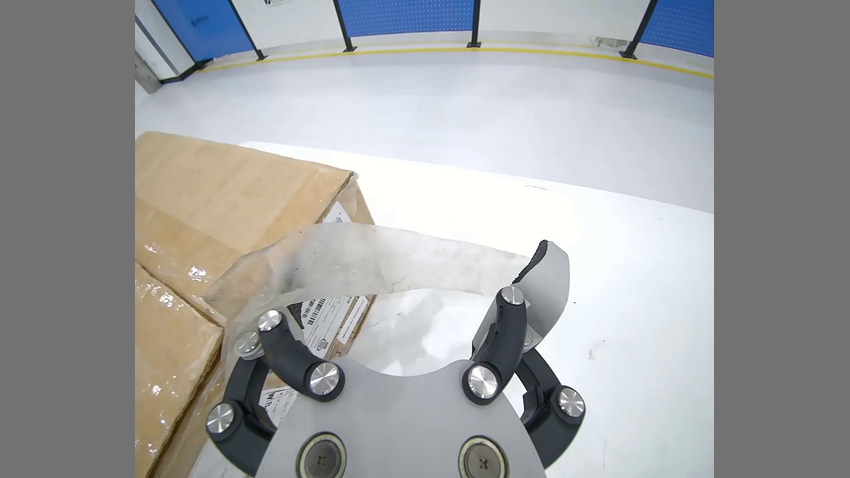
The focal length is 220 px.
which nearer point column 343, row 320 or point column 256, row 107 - point column 343, row 320
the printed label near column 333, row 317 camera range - 0.6 feet
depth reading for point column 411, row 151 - 4.6 feet
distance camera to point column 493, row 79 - 5.7 feet
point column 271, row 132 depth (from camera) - 5.7 feet
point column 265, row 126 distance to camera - 5.9 feet
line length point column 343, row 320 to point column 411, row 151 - 4.4 feet
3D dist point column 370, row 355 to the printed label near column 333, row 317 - 0.3 feet
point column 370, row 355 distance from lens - 0.8 feet
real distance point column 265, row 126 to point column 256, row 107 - 1.4 feet
